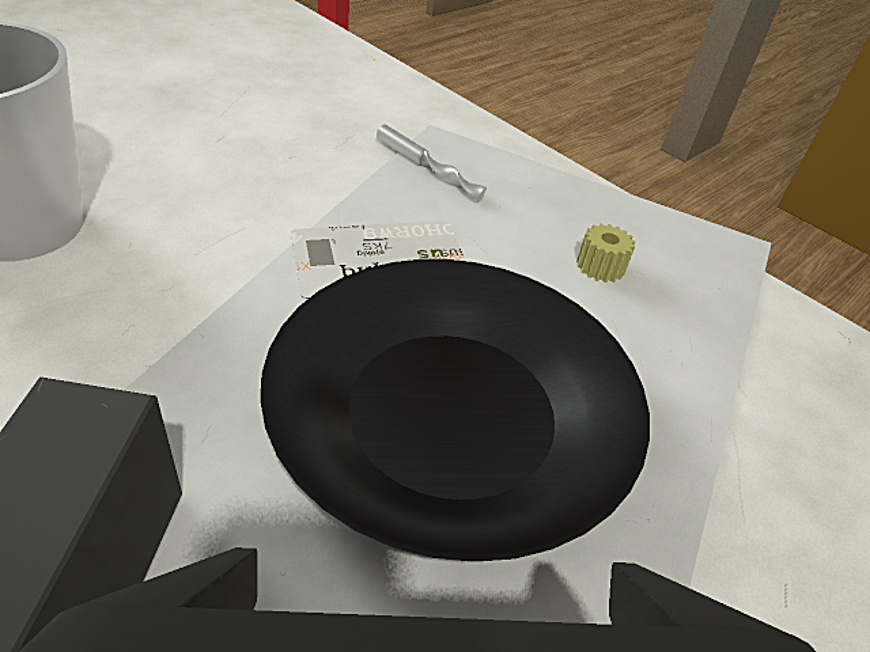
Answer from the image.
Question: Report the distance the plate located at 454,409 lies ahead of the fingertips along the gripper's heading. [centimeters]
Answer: about 11.6 cm

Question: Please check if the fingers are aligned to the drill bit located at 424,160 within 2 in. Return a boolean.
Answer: false

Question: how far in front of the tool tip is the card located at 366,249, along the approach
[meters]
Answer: about 0.198 m

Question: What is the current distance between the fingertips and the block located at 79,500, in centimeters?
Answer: about 9.4 cm

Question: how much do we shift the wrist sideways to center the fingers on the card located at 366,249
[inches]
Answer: left: 1.5 in

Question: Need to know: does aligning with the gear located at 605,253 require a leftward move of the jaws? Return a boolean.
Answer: false

